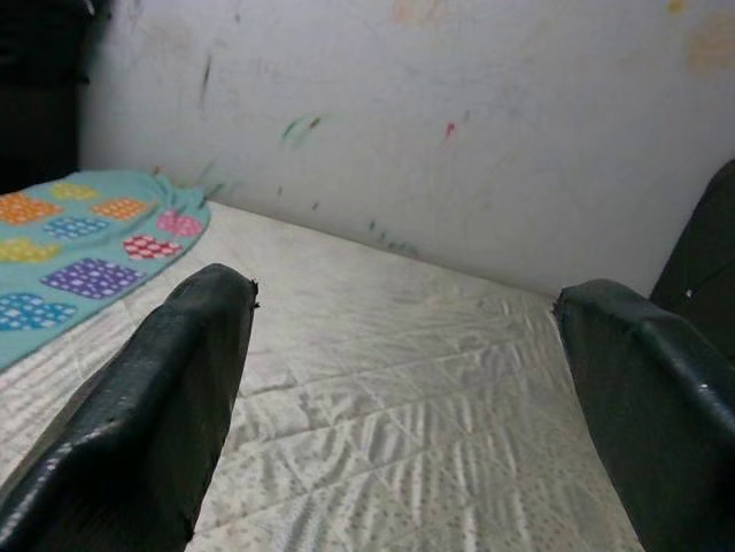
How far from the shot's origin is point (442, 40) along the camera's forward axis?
116.7cm

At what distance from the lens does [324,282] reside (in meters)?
1.057

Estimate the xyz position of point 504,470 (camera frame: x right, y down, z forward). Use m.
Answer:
(0.193, 0.280, 0.654)

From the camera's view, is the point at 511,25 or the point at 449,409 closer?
the point at 449,409

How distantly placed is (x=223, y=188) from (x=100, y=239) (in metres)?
0.467

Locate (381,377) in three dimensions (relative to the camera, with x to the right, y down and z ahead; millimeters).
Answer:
(25, 179, 782)

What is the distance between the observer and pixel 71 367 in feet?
2.070

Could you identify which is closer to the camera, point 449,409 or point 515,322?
point 449,409

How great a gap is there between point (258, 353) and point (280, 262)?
0.364 m

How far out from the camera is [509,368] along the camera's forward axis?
2.992ft

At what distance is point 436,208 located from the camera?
1.306m

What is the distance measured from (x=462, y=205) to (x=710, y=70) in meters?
0.636

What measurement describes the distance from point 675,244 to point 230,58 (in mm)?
1280

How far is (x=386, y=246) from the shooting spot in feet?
4.470

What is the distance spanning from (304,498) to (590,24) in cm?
117.5

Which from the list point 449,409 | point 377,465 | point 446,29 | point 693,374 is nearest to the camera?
point 693,374

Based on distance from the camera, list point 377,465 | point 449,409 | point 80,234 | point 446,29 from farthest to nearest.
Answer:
point 446,29 > point 80,234 > point 449,409 > point 377,465

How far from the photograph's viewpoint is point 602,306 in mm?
86

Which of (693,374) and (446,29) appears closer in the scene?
(693,374)

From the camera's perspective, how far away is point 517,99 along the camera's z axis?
46.61 inches

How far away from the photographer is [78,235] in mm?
956

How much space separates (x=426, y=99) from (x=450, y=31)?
6.55 inches

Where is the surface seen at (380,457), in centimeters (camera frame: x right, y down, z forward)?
(1.8, 24.7, 62.0)
